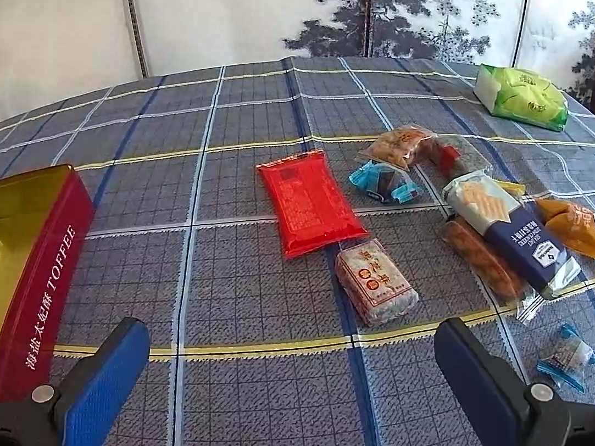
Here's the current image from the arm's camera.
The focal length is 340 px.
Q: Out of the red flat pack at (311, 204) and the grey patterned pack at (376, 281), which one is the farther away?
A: the red flat pack
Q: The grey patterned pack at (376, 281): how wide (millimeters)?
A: 34mm
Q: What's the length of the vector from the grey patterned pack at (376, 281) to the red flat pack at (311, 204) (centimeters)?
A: 8.7cm
